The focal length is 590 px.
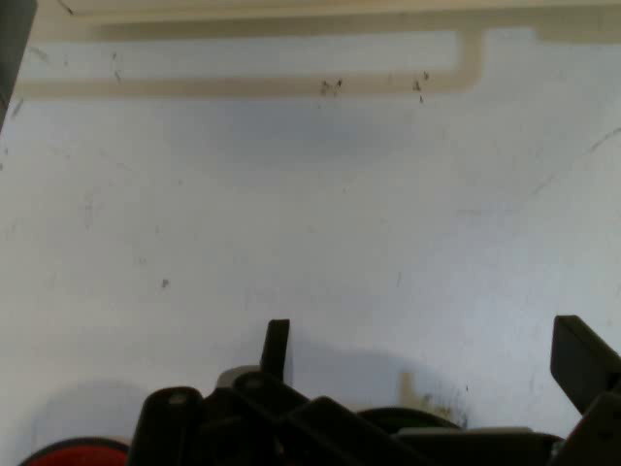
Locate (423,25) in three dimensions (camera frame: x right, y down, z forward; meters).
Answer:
(0.091, -0.168, 0.481)

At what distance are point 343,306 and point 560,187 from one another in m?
0.181

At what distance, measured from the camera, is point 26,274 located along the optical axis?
1.598 feet

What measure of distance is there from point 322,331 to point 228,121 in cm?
19.0

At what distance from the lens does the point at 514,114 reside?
1.484ft

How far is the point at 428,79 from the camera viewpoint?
0.470 m

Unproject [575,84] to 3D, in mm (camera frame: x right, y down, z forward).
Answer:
(201, -112, 450)

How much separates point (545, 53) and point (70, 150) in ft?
1.301

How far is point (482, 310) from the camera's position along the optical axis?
16.68 inches

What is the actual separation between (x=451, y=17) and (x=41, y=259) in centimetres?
38.9

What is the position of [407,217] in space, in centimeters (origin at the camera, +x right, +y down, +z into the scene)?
(7.3, -1.1, 44.7)

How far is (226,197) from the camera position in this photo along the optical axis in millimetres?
474

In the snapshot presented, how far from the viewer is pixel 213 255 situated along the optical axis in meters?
0.465

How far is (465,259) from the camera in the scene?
0.434m

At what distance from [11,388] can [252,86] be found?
310 millimetres

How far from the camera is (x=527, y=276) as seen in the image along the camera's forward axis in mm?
424

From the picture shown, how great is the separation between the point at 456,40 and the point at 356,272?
204 mm

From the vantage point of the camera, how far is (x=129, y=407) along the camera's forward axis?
0.449 m
